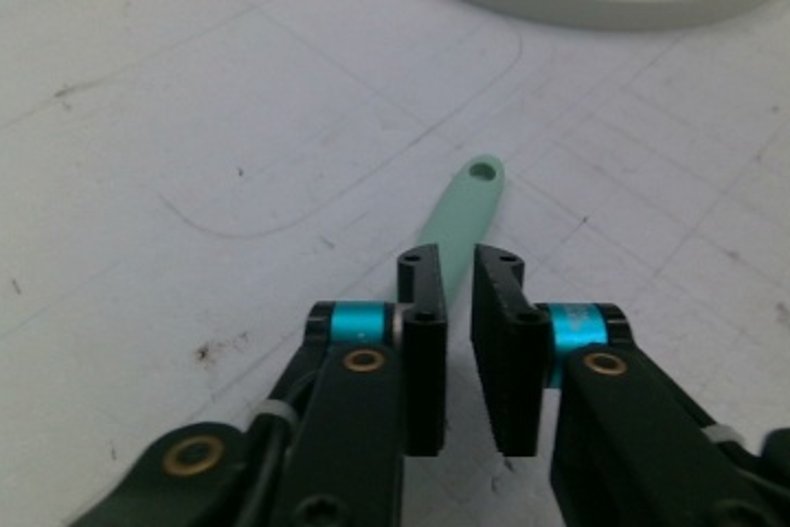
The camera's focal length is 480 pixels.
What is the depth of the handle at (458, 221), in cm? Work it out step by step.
Actual size: about 1.5 cm
Opposite edges: (433, 209), (484, 234)
Apparent size = sqrt((484 - 433)^2 + (234 - 209)^2) = 57 px
Distance from the camera = focal length * actual size / apparent size = 480 * 1.5 / 57 = 12.6 cm
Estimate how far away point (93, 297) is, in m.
0.123
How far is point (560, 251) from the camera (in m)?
0.131
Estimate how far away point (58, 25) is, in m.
0.186
